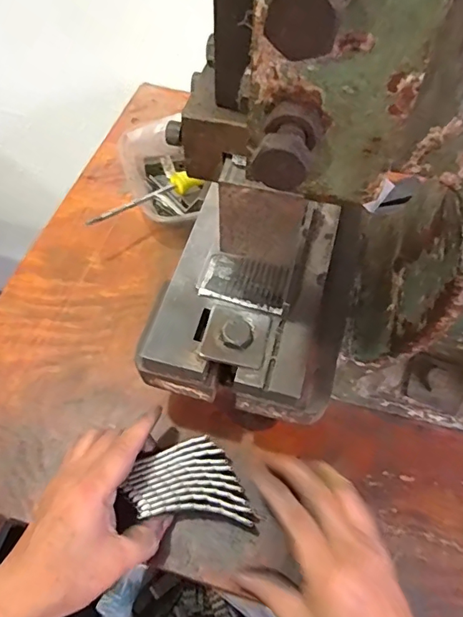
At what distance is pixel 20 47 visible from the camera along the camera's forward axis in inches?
26.47

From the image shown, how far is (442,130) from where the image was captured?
0.17 metres

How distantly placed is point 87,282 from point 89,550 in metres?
0.24

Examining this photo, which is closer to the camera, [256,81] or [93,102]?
[256,81]

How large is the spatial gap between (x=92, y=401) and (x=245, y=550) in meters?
0.16

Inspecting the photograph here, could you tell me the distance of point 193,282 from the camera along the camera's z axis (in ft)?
1.08

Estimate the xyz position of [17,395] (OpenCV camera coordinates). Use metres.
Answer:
(-0.173, 0.070, 0.390)

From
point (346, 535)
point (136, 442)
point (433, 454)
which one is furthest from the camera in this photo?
point (433, 454)

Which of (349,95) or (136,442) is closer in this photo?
(349,95)

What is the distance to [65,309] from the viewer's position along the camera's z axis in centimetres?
43.1

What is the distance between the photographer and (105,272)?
0.45m

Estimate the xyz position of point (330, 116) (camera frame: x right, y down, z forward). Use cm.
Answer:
(3.2, -6.2, 15.5)

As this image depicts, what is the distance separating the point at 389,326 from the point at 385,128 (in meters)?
0.19

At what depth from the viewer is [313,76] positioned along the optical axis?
0.477 ft

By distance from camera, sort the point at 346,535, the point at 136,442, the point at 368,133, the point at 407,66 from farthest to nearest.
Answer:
1. the point at 136,442
2. the point at 346,535
3. the point at 368,133
4. the point at 407,66

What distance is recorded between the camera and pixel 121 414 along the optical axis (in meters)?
0.38

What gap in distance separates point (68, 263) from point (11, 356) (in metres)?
0.10

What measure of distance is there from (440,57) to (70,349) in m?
0.35

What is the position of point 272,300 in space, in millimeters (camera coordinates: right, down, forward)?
(27, -6, 319)

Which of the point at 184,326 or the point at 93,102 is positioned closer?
the point at 184,326

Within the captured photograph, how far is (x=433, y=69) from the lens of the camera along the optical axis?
15.3 cm

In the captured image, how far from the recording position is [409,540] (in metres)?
0.34

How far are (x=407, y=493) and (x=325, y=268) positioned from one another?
177 millimetres
